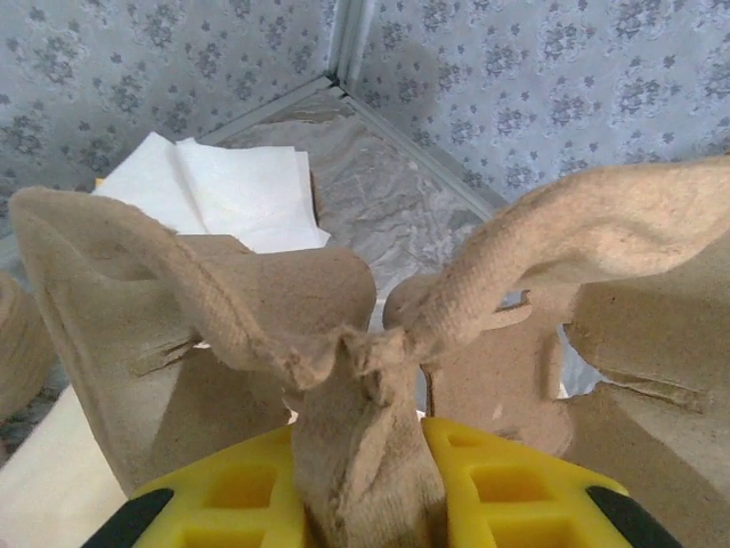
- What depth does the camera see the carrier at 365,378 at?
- about 5.6 cm
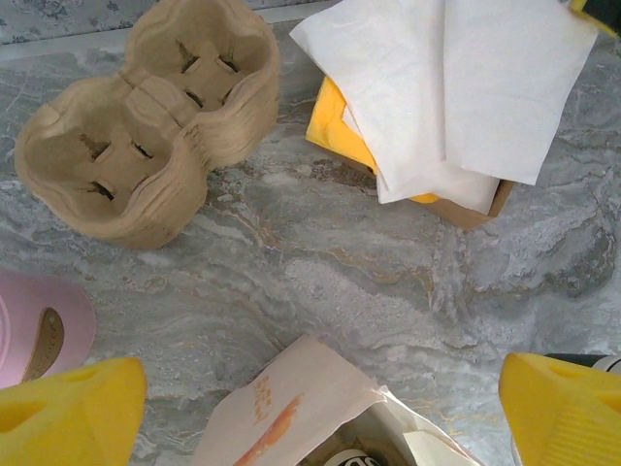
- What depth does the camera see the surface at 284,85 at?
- about 45.1 cm
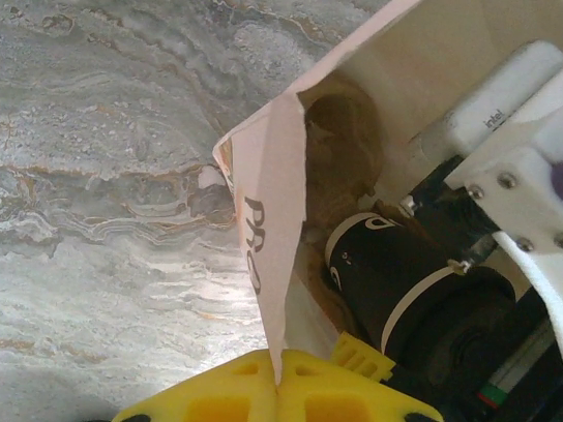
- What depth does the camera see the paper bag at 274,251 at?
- about 8.1 cm
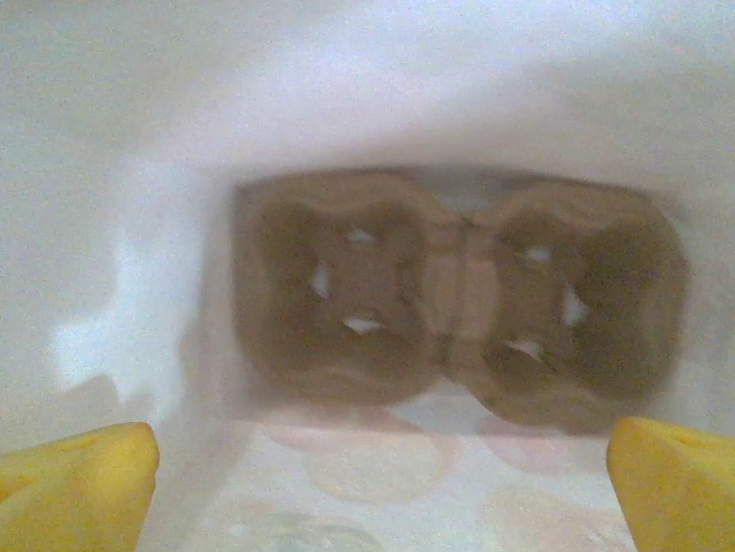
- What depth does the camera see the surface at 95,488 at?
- about 7.6 cm
